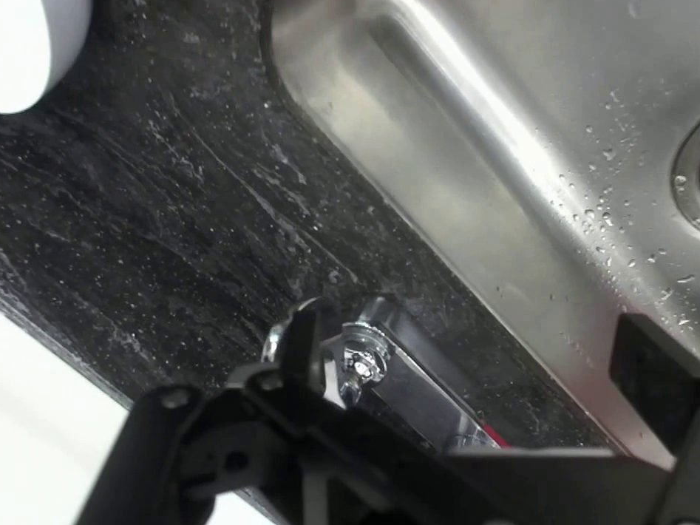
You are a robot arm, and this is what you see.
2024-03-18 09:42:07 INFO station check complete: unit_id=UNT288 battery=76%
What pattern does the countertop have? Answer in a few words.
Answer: Pale streaks and specks
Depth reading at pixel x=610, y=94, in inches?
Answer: Roughly 12.8 inches
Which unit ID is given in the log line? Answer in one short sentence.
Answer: The unit ID in the log line is UNT288.
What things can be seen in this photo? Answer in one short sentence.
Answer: The photo shows a metal sink with a drain, a dark countertop, a chrome faucet, a white object in the corner and part of a black gripper.
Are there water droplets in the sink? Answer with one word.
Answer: Yes
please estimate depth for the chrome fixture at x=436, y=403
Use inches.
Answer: Roughly 12.7 inches
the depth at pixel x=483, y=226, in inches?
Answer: Roughly 12.7 inches
